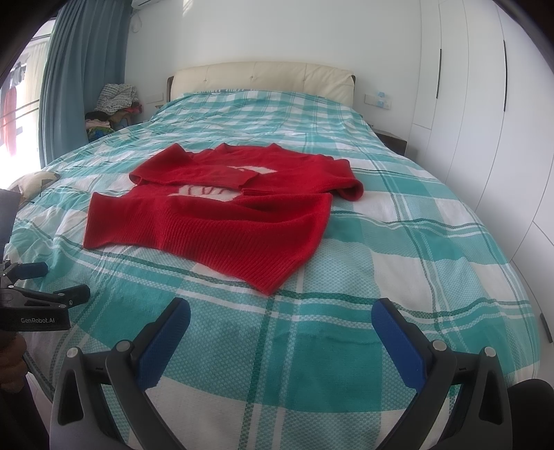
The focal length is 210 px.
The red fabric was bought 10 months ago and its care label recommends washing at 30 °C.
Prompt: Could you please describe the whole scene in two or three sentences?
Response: This is a bedroom seen from a robot's gripper, with dark jaws and blue pads at the bottom of the view. Red knitted fabric lies spread out on a bed with a teal and white checked cover and a cream headboard. There is a curtain by a bright window on the left, and tall white cupboards stand on the right.

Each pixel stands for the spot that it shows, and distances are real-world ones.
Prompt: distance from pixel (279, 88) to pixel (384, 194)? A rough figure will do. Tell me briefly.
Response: 1525 mm or so.

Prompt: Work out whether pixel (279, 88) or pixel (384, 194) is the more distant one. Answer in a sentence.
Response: Pixel (279, 88) is deeper.

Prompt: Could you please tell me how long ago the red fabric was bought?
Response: The red fabric was bought 10 months ago.

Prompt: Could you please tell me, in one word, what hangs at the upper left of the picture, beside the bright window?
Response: Curtain

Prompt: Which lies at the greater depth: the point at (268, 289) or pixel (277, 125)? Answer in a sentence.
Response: Pixel (277, 125), it's more distant.

